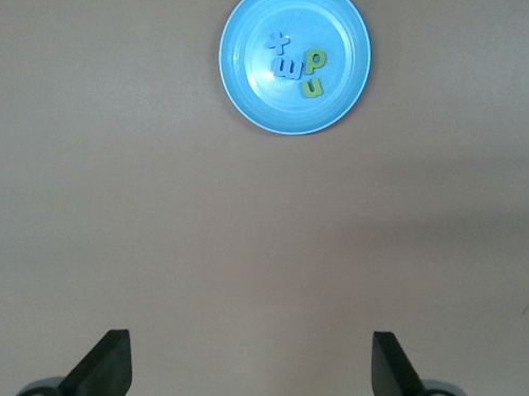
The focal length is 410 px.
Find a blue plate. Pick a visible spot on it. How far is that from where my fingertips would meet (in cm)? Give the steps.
Where the fingertips would meet: at (251, 354), depth ≈ 16.4 cm
Blue plate: at (296, 41), depth ≈ 54.9 cm
Forward = object depth − fingertip depth = 54.9 − 16.4 = 38.5 cm
Right of the fingertips ≈ 3.6 cm
Down from the fingertips ≈ -27.5 cm
Straight-line distance = √(forward² + right² + down²) = √(38.5² + 3.6² + (-27.5)²) = 47.4 cm
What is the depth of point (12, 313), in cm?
66.3
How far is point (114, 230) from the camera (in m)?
0.624
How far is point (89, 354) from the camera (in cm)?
12.9
